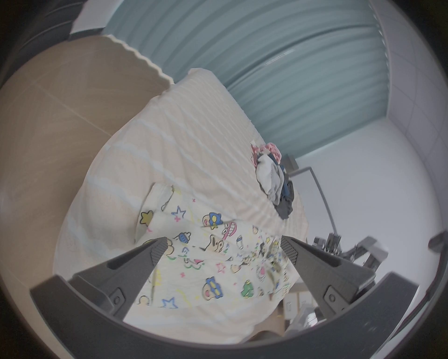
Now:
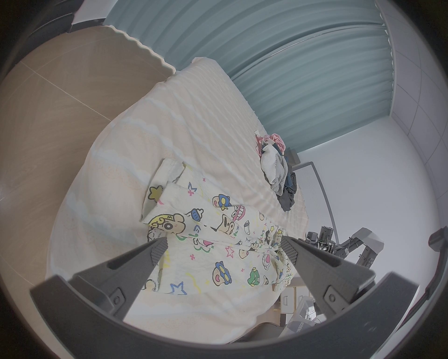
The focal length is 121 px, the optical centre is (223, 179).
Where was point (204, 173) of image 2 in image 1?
[195, 192]
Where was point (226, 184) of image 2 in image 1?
[218, 201]
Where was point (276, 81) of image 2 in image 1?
[271, 89]
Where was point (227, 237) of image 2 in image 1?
[217, 254]
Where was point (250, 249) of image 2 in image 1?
[243, 263]
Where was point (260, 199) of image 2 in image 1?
[255, 211]
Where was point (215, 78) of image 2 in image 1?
[209, 90]
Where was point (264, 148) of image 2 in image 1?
[259, 159]
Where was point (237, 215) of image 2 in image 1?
[228, 231]
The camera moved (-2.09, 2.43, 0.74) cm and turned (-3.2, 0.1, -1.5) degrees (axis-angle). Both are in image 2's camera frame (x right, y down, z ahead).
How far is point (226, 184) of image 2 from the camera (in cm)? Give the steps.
Same point in image 1: (218, 201)
Lens distortion: small
With the camera's turn undone = (218, 201) rotated by (3.2, -0.1, 1.5) degrees = (217, 194)
Parallax in y = 194 - 184 = 10 px
Pixels from centre = 194 - 179 = 15 px
Depth = (focal length * move down - pixels from centre * move ahead) / parallax = (121 * 2.43 - 15 * 0.74) / 10 = (294.03 - 11.1) / 10 = 282.93 / 10 = 28.3 cm
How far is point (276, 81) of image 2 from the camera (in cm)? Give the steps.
Same point in image 1: (271, 89)
Lens distortion: too large to triangulate
Estimated depth ≈ 107.2 cm
